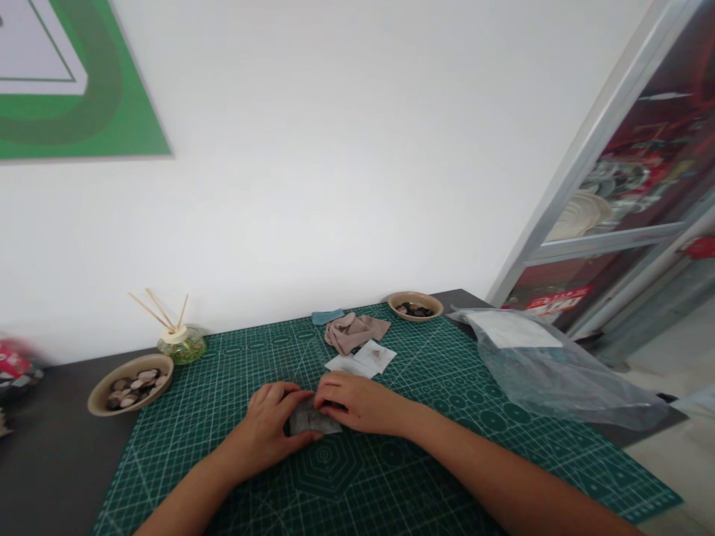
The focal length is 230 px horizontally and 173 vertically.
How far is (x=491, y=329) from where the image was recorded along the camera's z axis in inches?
18.81

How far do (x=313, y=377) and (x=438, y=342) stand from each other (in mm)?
257

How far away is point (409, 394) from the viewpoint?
37.6cm

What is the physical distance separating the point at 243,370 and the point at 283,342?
9.7cm

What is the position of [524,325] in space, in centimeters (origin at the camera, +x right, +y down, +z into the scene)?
(31.4, 14.8, 50.9)

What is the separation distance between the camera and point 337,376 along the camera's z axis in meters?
0.33

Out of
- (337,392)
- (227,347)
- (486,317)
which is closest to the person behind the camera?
(337,392)

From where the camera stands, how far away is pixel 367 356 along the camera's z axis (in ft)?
1.43

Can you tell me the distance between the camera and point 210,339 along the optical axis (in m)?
0.44

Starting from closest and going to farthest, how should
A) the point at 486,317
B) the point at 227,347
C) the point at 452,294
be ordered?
1. the point at 227,347
2. the point at 486,317
3. the point at 452,294

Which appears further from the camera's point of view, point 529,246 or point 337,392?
point 529,246

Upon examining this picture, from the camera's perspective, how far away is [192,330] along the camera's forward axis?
1.301 ft

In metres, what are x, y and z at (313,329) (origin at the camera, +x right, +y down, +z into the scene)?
(-0.098, 0.177, 0.494)

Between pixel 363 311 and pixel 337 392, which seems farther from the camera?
pixel 363 311

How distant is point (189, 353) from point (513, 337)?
1.913ft

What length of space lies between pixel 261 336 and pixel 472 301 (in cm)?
51.4

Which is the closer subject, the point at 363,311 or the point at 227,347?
the point at 227,347

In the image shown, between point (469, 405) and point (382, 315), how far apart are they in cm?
24.2

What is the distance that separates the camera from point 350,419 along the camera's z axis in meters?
0.29

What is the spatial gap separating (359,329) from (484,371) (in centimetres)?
22.1

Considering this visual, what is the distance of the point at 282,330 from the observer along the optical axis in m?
0.48

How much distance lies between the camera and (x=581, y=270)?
4.320ft

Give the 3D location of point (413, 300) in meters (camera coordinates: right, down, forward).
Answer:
(0.124, 0.102, 0.574)
